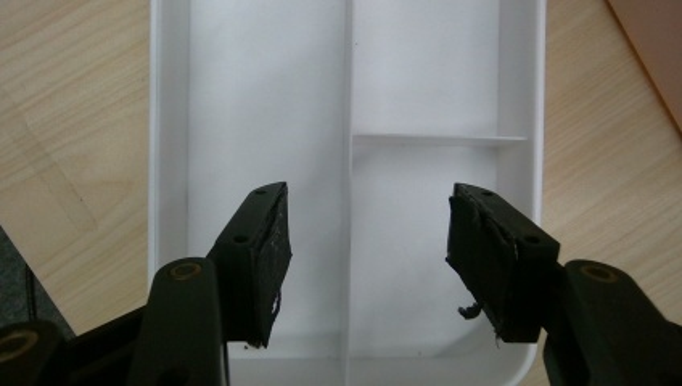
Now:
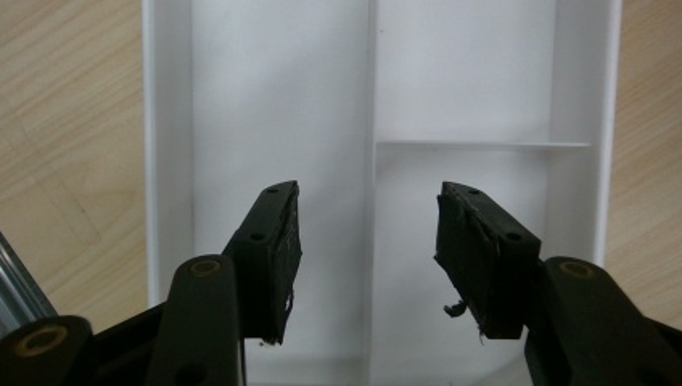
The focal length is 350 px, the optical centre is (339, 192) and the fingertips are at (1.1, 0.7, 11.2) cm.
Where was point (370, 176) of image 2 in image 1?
[347, 169]
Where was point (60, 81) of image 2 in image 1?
[63, 80]
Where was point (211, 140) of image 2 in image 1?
[205, 137]
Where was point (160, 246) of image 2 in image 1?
[159, 234]
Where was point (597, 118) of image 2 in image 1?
[531, 116]
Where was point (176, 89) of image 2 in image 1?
[175, 89]
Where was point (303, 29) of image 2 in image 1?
[289, 40]
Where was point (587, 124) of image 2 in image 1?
[524, 121]
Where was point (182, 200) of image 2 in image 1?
[178, 191]
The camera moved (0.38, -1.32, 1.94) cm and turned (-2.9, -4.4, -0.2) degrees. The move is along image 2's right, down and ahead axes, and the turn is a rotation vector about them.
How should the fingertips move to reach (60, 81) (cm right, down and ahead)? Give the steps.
Same point in image 1: (63, 80)
Lens distortion: small
With the camera's turn undone = (63, 80) rotated by (2.9, 4.4, 0.2) degrees = (100, 66)
Shift in x = 100 − 60 = 40 px
Pixels from centre = 100 − 339 = -239 px
Depth = (focal length × move right − pixels from centre × move ahead) ÷ shift = (350 × 0.38 − (-239) × 1.94) ÷ 40 = (133 − (-463.66)) ÷ 40 = 596.66 ÷ 40 = 14.9 cm
Right of the camera = (x − centre x) × depth ÷ focal length = (60 − 339) × 14.9 ÷ 350 = -11.9 cm
Down from the camera = (y − centre y) × depth ÷ focal length = (81 − 192) × 14.9 ÷ 350 = -4.7 cm
From the fingertips = (right, down, depth) − fingertips = (-11.9, -4.7, 14.9) − (1.1, 0.7, 11.2) = (-13.0, -5.4, 3.7) cm
Between the fingers? no
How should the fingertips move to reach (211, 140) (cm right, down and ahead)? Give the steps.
Same point in image 1: (205, 137)
Lens distortion: small
With the camera's turn undone = (205, 137) rotated by (2.9, 4.4, 0.2) degrees = (234, 120)
Shift in x = 234 − 211 = 23 px
Pixels from centre = 234 − 339 = -105 px
Depth = (focal length × move right − pixels from centre × move ahead) ÷ shift = (350 × 0.38 − (-105) × 1.94) ÷ 23 = (133 − (-203.7)) ÷ 23 = 336.7 ÷ 23 = 14.6 cm
Right of the camera = (x − centre x) × depth ÷ focal length = (211 − 339) × 14.6 ÷ 350 = -5.3 cm
Down from the camera = (y − centre y) × depth ÷ focal length = (140 − 192) × 14.6 ÷ 350 = -2.2 cm
From the fingertips = (right, down, depth) − fingertips = (-5.3, -2.2, 14.6) − (1.1, 0.7, 11.2) = (-6.4, -2.9, 3.4) cm
Between the fingers? no
